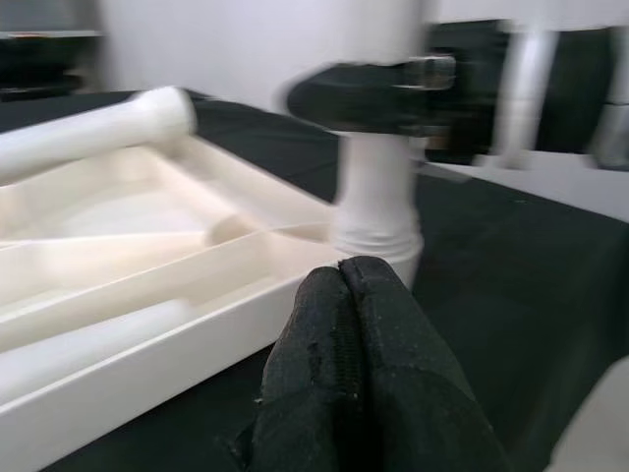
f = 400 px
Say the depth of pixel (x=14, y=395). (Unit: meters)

about 0.144 m

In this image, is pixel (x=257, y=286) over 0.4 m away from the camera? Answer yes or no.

no

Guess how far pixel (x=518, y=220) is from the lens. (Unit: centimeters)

about 36.1 cm

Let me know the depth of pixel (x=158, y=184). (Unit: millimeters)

about 373 mm

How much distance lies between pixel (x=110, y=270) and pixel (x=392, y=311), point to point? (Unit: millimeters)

about 226 mm

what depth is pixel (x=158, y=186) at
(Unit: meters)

about 0.370 m

